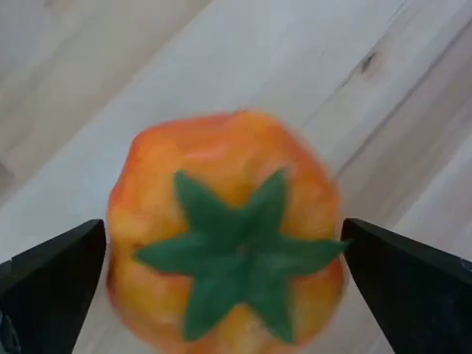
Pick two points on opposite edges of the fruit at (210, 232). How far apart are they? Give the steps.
True size ≈ 5.9 cm
Endpoints: (109, 232), (333, 232)
Size in the image = 333 − 109 = 224 px
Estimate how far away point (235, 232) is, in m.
0.07
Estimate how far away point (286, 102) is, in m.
0.14
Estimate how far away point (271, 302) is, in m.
0.07
